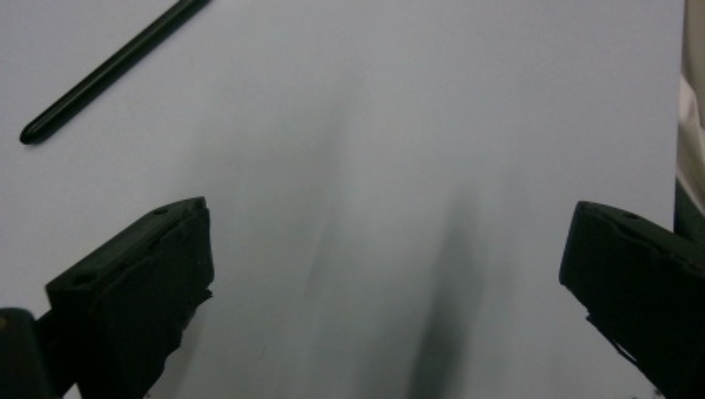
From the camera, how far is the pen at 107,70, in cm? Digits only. 16.2
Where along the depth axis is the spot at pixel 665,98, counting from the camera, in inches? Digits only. 6.2
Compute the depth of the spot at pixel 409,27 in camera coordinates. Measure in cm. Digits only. 16.9
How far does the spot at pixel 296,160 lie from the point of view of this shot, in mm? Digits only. 153
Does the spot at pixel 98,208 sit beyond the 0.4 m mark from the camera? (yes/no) no
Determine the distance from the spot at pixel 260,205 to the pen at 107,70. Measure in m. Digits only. 0.096
